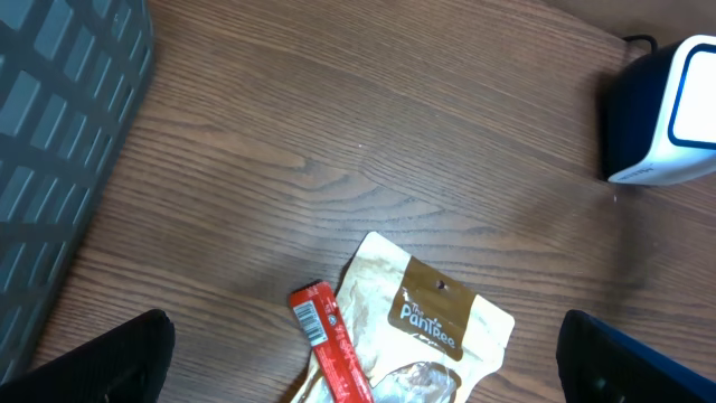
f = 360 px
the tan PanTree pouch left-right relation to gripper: right
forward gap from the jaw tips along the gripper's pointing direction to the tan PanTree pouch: 6 inches
